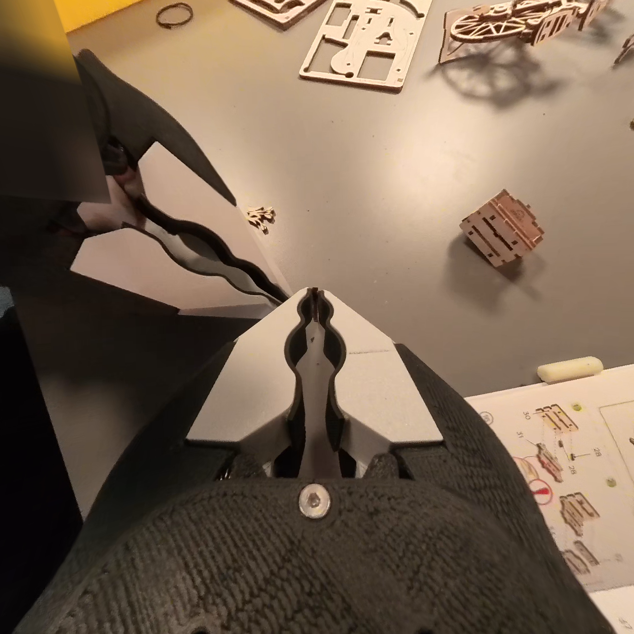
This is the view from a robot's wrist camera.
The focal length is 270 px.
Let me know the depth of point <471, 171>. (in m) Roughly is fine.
0.19 metres
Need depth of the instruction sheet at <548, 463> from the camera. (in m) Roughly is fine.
0.13 metres
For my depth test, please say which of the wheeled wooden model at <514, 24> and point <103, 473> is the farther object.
The wheeled wooden model at <514, 24>
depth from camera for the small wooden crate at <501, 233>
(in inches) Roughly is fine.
6 inches
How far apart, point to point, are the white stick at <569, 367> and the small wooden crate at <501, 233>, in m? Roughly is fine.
0.08 metres
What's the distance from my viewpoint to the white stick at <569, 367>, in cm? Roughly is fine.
14 centimetres
